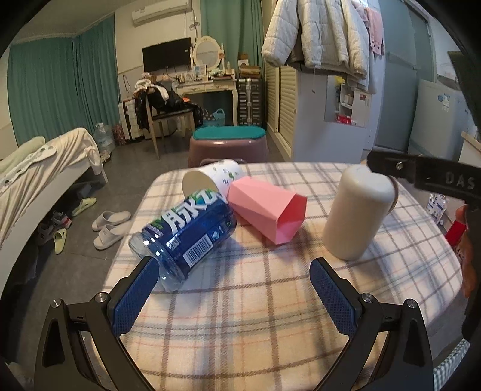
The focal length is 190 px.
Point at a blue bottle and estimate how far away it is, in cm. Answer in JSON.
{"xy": [188, 231], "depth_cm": 16.8}
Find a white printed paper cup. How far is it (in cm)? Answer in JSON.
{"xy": [216, 177], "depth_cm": 24.3}
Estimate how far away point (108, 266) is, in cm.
76.8
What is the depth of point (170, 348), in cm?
12.9
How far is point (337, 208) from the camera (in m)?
0.186
